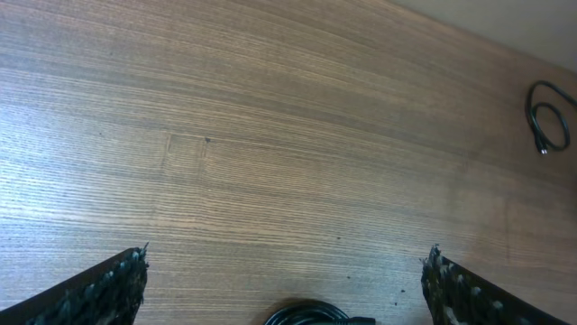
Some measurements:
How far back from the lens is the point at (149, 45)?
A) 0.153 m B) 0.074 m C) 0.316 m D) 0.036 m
C
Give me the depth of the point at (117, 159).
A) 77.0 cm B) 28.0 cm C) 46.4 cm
B
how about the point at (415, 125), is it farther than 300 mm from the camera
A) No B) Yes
B
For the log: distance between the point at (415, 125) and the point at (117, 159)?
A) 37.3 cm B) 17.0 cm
A
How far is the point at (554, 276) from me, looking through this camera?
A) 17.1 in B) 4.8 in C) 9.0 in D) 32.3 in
A
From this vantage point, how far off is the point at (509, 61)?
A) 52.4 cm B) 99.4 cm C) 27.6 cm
A
